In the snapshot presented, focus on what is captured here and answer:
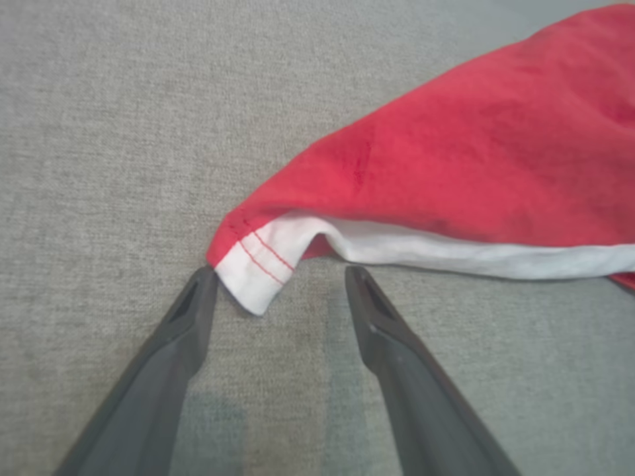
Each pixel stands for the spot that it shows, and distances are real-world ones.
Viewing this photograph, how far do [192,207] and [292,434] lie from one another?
7.5cm

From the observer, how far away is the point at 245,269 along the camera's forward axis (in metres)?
0.095

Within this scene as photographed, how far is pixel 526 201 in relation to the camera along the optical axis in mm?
116

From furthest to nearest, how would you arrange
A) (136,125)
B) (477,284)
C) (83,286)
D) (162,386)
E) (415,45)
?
1. (415,45)
2. (477,284)
3. (136,125)
4. (83,286)
5. (162,386)

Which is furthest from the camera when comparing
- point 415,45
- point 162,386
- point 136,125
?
point 415,45

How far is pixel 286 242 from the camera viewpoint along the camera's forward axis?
0.097 m

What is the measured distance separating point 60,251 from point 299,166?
73mm

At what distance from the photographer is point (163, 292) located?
3.61 inches

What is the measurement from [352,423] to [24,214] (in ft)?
0.376

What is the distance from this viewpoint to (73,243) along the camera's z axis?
0.087 m

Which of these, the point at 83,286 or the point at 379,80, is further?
the point at 379,80

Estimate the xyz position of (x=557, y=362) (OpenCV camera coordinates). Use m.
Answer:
(0.099, 0.052, 0.143)

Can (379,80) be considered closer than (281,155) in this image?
No

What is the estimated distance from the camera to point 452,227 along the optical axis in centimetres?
10.7

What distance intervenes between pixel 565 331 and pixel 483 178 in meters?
0.091

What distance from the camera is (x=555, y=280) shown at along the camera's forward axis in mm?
159

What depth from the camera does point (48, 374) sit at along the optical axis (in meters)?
0.075

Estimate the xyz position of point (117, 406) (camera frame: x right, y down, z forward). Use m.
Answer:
(-0.036, 0.031, 0.056)

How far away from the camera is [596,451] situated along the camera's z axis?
0.446 feet

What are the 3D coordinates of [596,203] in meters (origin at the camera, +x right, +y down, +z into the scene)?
(0.104, -0.013, 0.127)

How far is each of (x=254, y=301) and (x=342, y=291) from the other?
33 millimetres

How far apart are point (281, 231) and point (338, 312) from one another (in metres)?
0.035

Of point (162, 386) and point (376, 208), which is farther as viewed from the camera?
point (376, 208)
